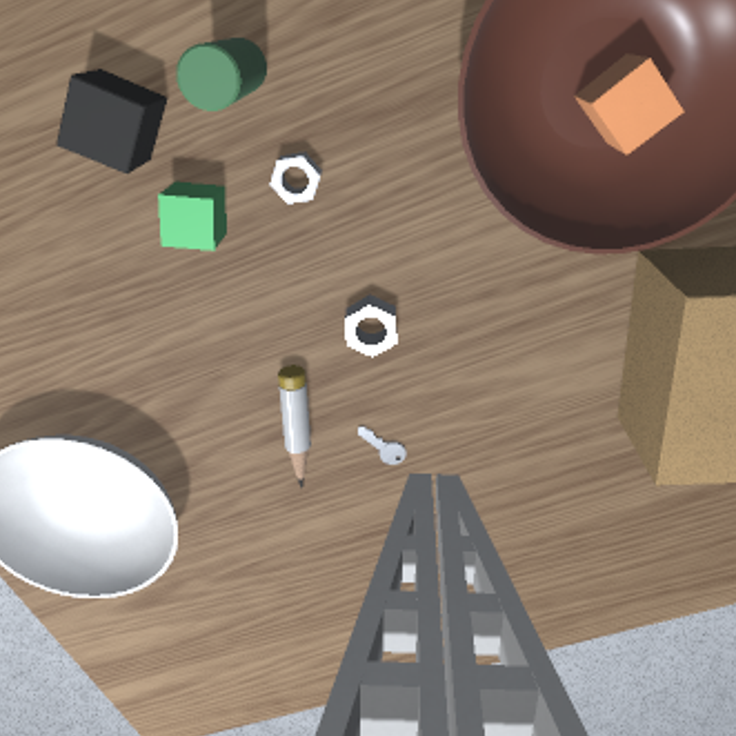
Prompt: Could you estimate how far the nut seen at (285, 187) is from the camera? Report lengths in mm. Answer in JSON.
Response: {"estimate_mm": 364}

Prompt: How far away does the spot at (74, 214) sit from the point where this was shot? Report lengths in mm. Answer in JSON.
Response: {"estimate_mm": 387}

Prompt: Please tell me the depth of the bowl seen at (608, 10) as seen from the camera. Report lengths in mm. Answer in JSON.
Response: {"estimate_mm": 315}

